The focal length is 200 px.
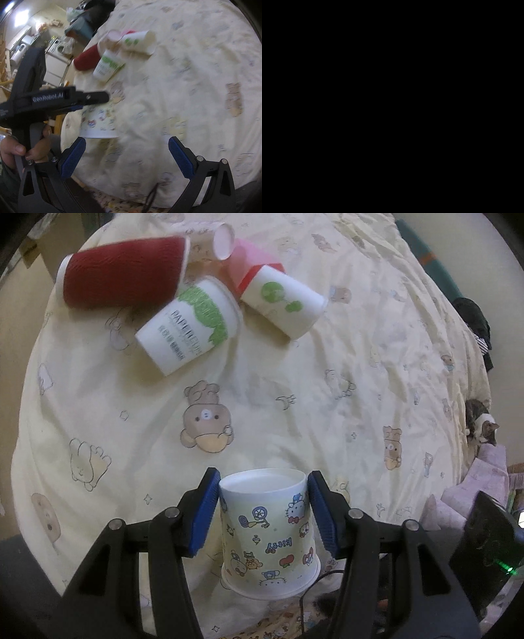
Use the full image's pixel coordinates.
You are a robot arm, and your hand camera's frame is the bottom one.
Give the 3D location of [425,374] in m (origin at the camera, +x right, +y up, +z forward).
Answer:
(0.397, 0.120, 0.362)

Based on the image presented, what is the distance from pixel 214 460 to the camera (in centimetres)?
18.3

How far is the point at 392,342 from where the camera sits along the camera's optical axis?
321mm

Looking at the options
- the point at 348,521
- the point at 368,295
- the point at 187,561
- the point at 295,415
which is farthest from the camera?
the point at 368,295

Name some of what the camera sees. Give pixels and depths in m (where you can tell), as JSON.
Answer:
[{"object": "cat", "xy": [481, 423]}, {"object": "pink carton", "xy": [252, 266], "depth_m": 0.172}]

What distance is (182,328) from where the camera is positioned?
14.0 cm

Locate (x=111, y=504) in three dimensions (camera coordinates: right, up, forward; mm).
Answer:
(-130, -70, 126)

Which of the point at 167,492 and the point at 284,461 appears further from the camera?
the point at 284,461

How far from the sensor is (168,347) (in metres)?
0.141

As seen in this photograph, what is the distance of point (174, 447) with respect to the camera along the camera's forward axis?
0.172 meters

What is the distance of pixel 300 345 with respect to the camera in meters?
0.243

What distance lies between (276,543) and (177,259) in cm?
22.3

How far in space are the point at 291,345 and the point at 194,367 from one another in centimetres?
12.2

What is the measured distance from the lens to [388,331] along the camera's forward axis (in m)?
0.322

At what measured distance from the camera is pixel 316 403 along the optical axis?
238 millimetres

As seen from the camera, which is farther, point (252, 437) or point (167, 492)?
point (252, 437)

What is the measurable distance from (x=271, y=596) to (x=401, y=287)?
76.1cm

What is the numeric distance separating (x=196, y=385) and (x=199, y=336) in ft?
0.171
